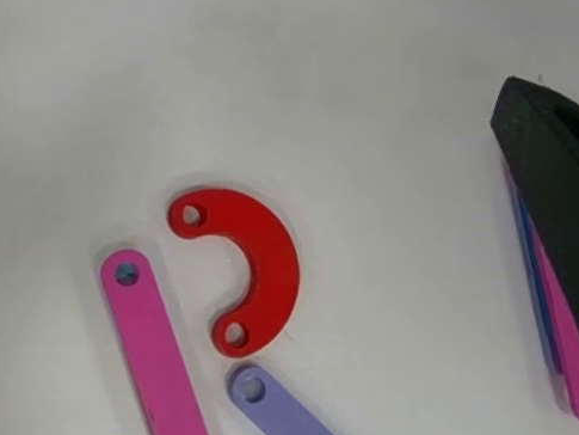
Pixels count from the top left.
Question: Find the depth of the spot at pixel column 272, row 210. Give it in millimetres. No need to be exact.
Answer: 330

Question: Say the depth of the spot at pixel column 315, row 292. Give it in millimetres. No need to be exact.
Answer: 333

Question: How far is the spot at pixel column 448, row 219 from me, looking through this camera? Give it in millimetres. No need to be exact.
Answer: 358

